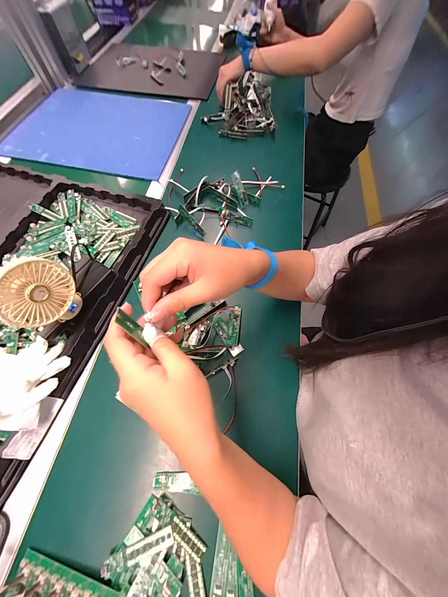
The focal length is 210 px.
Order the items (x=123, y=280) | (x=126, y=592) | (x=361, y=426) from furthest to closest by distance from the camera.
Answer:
(x=123, y=280)
(x=126, y=592)
(x=361, y=426)

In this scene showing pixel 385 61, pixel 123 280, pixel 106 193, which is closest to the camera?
pixel 123 280

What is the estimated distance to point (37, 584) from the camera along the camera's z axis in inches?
9.50

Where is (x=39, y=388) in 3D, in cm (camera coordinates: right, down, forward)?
(-26.4, 12.8, 30.3)

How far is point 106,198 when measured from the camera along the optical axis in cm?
50.3

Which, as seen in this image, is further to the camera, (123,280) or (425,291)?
(123,280)

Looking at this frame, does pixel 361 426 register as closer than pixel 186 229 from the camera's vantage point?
Yes

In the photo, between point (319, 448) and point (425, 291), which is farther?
point (319, 448)

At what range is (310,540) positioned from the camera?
7.57 inches

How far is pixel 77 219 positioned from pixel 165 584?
616 millimetres

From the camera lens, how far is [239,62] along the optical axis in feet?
1.963

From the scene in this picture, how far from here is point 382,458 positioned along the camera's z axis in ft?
0.624

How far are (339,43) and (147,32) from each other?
114.2 cm

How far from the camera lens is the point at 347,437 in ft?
0.715

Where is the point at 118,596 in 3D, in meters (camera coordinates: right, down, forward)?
(-0.121, 0.340, 0.242)

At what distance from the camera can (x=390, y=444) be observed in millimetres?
193

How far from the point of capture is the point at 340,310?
26.8 cm

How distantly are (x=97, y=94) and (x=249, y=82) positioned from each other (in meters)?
0.508

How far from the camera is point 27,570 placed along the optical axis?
0.251m

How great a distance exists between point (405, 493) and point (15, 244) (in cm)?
69.7

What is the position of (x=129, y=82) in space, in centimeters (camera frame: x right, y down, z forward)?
(-35.9, -81.7, 80.3)

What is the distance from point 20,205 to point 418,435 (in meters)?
0.780

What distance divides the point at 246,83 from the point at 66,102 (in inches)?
24.03
